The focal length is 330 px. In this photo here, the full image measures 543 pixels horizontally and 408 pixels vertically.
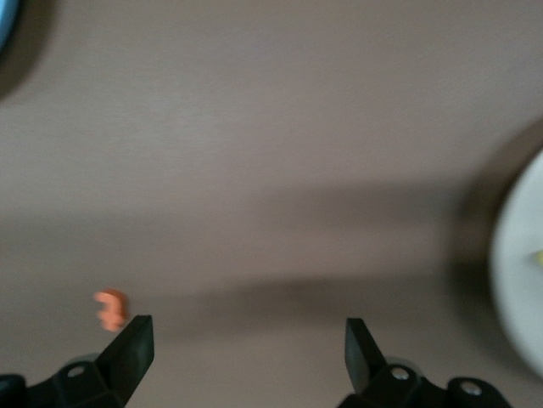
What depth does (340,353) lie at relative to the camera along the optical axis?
0.793ft

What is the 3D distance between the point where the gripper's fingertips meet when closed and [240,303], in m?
0.083

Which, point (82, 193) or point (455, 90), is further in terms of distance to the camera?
point (82, 193)

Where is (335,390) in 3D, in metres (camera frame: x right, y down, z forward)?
(0.047, 0.140, 0.246)

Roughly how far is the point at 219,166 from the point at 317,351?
6.07 inches

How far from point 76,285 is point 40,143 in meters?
0.112

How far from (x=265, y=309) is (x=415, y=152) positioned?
0.500ft

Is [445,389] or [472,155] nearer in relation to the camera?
[445,389]

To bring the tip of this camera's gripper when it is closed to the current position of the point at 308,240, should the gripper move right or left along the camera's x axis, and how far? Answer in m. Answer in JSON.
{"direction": "right", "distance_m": 0.035}

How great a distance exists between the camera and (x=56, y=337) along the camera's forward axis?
26.6cm

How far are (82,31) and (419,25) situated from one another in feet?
0.746

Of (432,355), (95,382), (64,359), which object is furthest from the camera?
(64,359)

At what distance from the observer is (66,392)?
0.317 ft

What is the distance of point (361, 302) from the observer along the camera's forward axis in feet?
0.769

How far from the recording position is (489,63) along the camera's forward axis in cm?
20.3

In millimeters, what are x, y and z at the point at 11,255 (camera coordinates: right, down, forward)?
(-210, 40, 260)

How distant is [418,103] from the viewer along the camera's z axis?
0.691ft

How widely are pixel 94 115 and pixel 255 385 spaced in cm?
23.6

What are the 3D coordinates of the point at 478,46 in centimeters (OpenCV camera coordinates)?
(12.7, -9.9, 20.2)

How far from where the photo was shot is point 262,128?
0.224 meters

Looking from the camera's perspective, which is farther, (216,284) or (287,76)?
(216,284)

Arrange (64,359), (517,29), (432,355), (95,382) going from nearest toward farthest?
(95,382) < (517,29) < (432,355) < (64,359)

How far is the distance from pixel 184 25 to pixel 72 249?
0.186m

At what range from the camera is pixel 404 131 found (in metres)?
0.214

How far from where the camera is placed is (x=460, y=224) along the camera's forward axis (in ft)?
0.716

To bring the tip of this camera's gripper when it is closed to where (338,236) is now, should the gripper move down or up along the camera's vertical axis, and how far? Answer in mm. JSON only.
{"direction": "up", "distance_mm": 38}

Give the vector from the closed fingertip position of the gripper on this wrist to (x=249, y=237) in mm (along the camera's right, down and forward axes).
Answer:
(-6, -37, 73)
